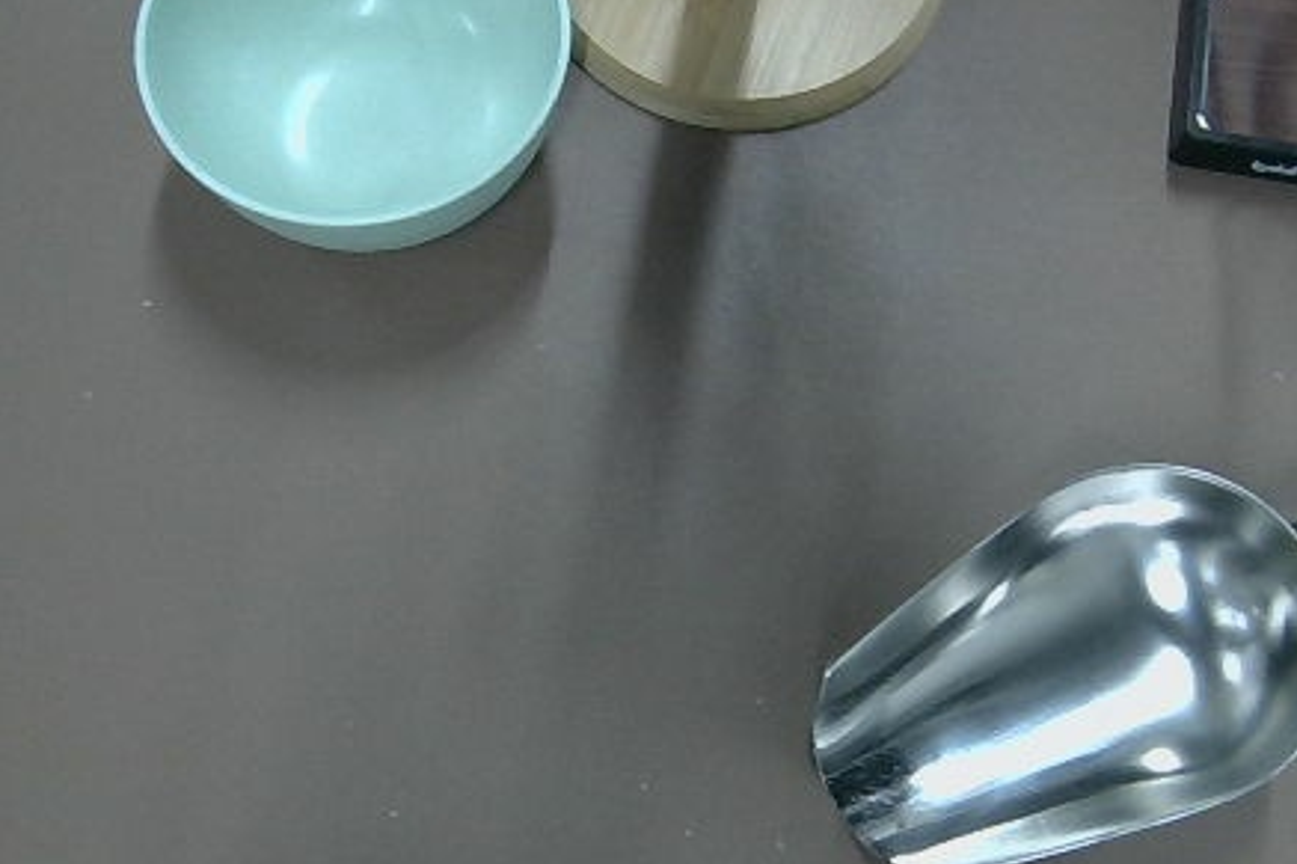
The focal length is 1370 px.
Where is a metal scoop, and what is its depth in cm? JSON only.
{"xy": [1123, 660], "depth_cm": 39.8}
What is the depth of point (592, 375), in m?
0.453
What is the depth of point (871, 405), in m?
0.450
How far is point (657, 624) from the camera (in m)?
0.428
